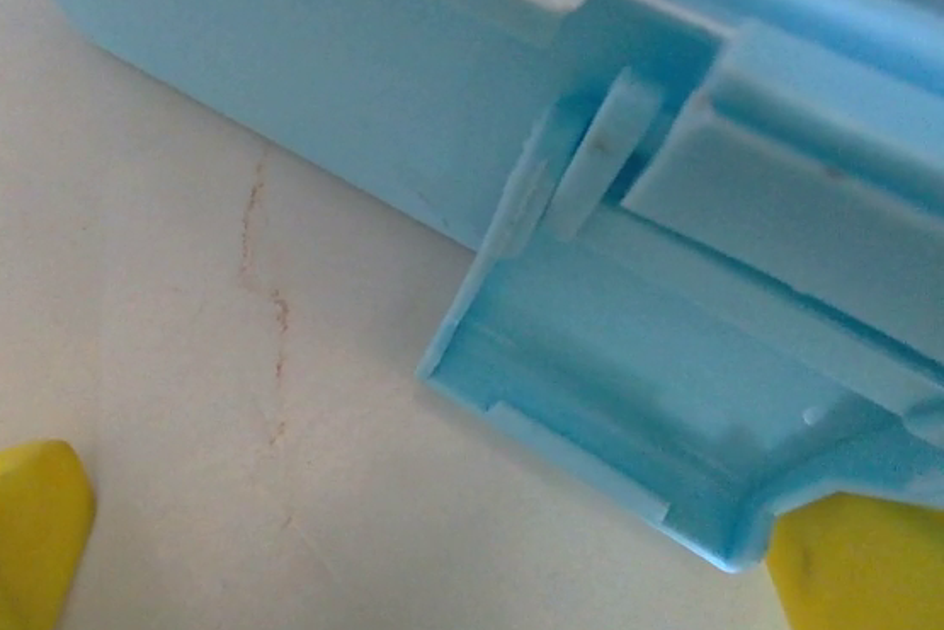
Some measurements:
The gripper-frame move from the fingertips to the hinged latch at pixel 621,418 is 3.0 cm to the right, 0.7 cm up and 0.5 cm forward.
